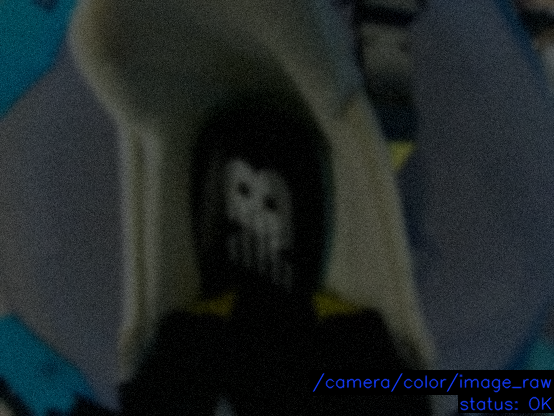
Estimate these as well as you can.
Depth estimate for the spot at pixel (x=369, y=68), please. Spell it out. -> seven centimetres
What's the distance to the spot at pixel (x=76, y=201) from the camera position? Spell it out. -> fifteen centimetres
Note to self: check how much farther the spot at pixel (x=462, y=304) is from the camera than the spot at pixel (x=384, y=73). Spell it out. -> six centimetres
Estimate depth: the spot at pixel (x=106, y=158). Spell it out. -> fourteen centimetres
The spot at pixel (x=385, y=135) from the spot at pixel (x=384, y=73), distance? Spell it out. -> two centimetres
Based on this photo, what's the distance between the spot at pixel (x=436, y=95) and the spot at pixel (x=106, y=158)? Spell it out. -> twenty-five centimetres
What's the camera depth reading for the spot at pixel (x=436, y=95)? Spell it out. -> twelve centimetres
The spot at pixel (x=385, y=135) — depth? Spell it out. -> seven centimetres
